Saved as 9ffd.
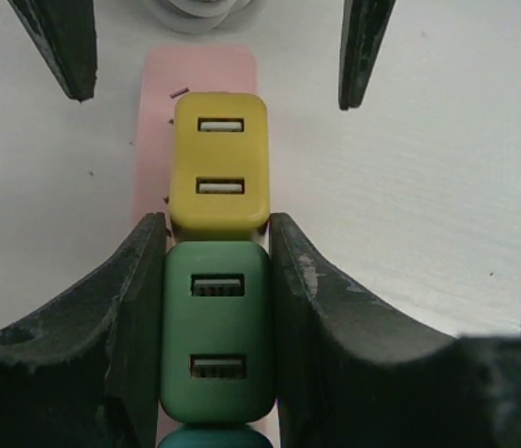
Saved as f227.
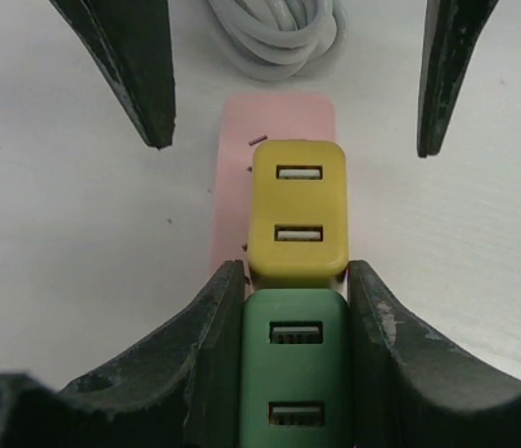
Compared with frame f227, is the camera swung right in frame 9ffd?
Yes.

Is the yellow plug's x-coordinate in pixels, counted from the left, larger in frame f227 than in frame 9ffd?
Yes.

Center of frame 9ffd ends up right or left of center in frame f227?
Right.

